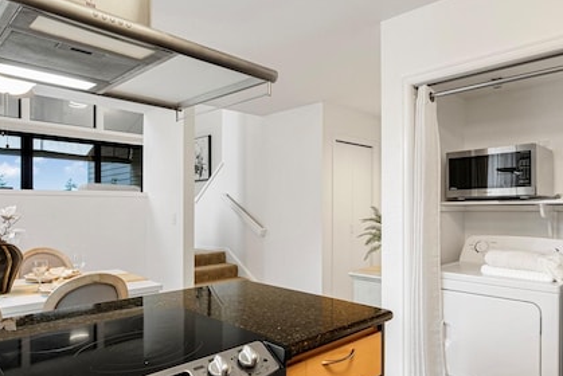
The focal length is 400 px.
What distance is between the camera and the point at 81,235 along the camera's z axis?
15.6 feet

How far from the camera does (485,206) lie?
8.74ft

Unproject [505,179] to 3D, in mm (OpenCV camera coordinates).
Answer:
(1337, -53, 2231)

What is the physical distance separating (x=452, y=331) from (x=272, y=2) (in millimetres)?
2134

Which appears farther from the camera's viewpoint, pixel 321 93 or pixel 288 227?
pixel 288 227

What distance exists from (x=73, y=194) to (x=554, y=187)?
15.3ft

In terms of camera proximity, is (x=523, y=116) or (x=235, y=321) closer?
(x=235, y=321)

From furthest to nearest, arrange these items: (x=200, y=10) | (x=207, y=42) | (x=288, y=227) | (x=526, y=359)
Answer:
(x=288, y=227) > (x=207, y=42) > (x=200, y=10) > (x=526, y=359)

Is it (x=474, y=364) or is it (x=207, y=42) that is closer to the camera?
(x=474, y=364)

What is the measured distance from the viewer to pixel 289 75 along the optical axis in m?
3.57

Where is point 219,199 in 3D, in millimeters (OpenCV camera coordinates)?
(-871, 173, 6078)

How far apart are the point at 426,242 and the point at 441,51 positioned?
1.07m

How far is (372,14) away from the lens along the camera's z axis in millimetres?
2348

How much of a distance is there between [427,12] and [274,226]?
334 centimetres

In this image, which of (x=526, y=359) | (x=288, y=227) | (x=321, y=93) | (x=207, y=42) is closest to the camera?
(x=526, y=359)

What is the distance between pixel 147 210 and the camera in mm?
5132

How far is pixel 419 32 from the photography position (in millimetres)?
2251

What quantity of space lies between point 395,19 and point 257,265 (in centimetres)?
366

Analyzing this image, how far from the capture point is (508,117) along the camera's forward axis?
274 cm

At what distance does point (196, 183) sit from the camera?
6.82 meters

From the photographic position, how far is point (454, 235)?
2.76m

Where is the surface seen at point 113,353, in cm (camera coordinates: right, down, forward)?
(-41, 42, 106)

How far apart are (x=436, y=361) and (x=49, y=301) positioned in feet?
6.65
